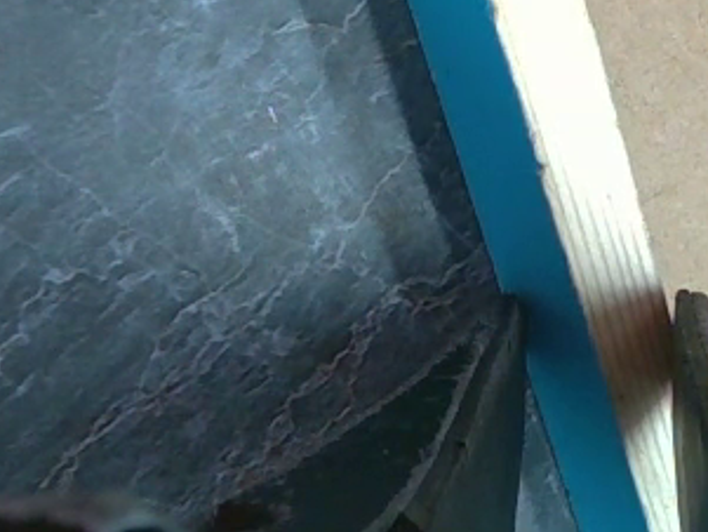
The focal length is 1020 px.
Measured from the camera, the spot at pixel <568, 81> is 12.9 centimetres away.
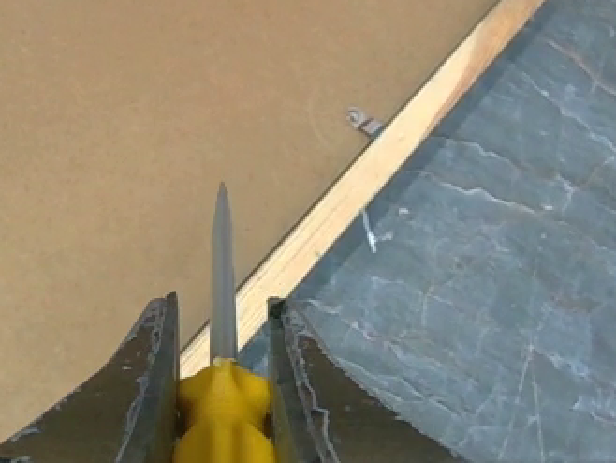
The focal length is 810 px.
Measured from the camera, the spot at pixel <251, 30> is 34.1 centimetres away.
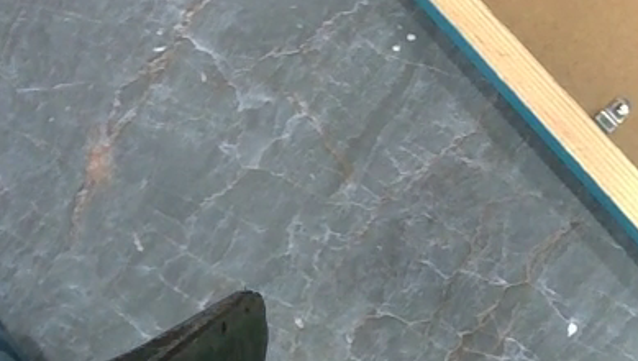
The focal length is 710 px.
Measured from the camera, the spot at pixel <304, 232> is 28.8 centimetres away.
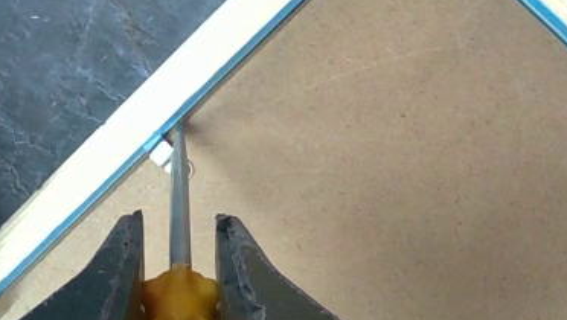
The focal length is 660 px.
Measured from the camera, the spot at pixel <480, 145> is 21.0 centimetres away.
